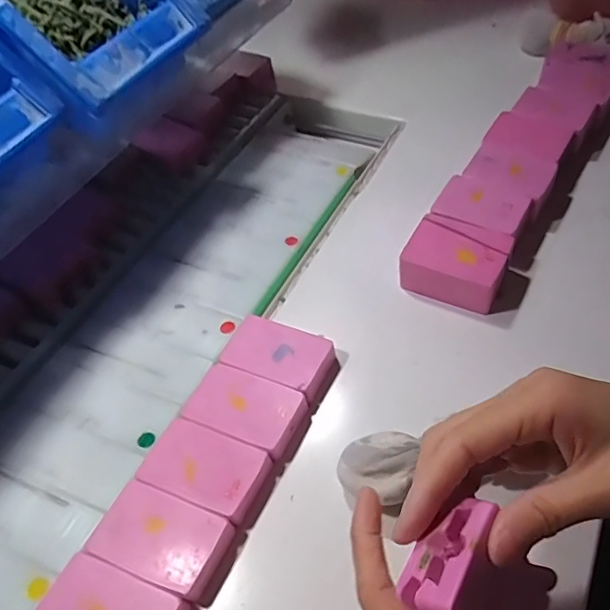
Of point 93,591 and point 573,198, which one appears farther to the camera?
point 573,198

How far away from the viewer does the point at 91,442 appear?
35.1 cm

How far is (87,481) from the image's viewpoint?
13.13 inches

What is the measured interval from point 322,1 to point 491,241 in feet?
1.746

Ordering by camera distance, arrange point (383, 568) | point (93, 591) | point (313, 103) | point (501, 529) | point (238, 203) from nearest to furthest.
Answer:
point (501, 529), point (383, 568), point (93, 591), point (238, 203), point (313, 103)

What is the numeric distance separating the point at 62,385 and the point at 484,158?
1.199 feet

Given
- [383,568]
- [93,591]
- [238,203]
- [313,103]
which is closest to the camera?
[383,568]

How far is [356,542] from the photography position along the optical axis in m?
0.202

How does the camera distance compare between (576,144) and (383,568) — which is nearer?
(383,568)

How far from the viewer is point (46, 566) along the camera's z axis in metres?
0.303

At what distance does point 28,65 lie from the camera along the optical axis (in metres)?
0.342

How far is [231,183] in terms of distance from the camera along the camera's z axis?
0.498 m

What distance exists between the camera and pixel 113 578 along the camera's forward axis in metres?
0.281

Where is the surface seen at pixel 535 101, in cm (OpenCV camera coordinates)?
(21.2, -18.5, 46.8)

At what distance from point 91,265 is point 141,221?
0.062 metres

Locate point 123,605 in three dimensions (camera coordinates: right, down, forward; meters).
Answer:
(-0.091, 0.155, 0.272)

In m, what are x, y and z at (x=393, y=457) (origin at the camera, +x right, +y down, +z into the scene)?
(0.051, 0.086, 0.282)

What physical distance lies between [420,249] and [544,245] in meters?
0.114

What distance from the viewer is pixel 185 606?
27.2cm

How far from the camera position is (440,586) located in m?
0.164

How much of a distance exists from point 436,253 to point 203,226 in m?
0.203

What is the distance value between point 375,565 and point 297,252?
0.917 feet

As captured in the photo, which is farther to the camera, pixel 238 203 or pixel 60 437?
pixel 238 203
